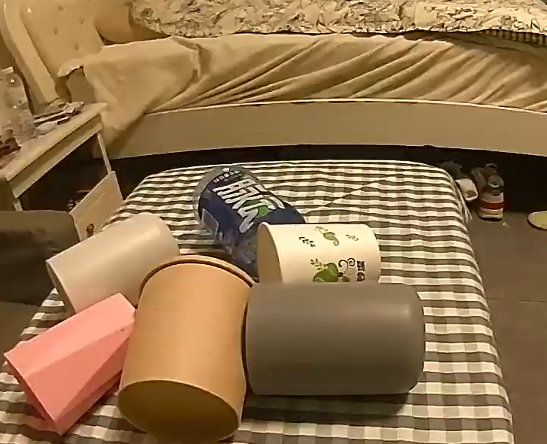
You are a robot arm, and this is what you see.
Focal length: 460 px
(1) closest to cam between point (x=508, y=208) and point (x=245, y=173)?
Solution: point (x=245, y=173)
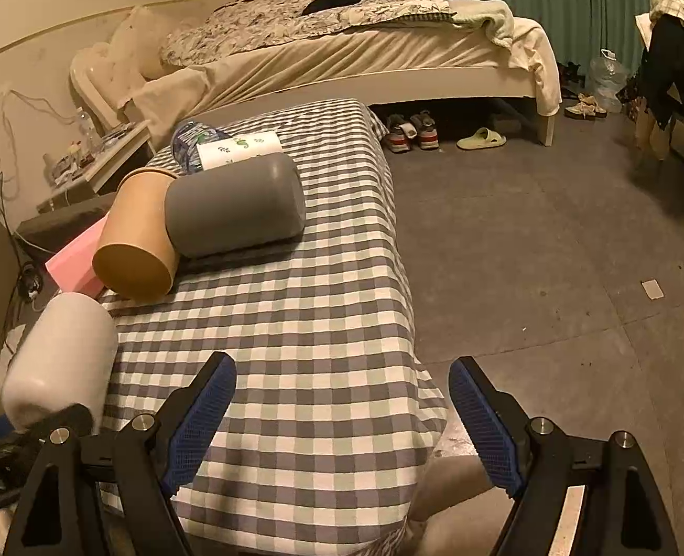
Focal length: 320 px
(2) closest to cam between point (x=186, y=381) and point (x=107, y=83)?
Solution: point (x=186, y=381)
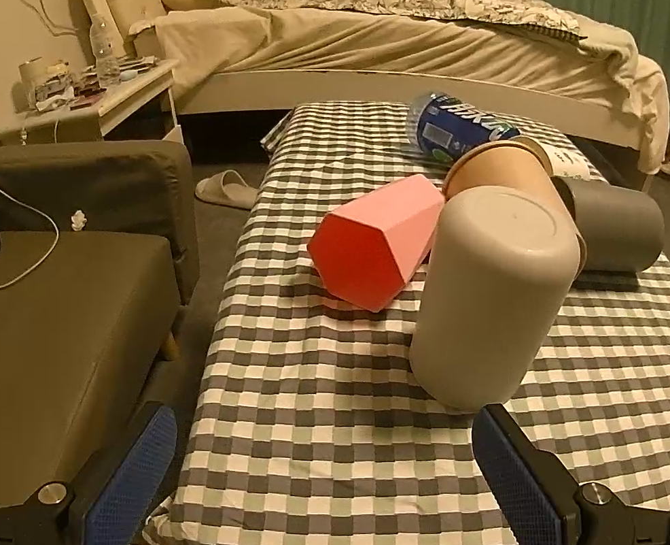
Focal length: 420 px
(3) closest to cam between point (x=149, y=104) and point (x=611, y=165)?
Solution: point (x=149, y=104)
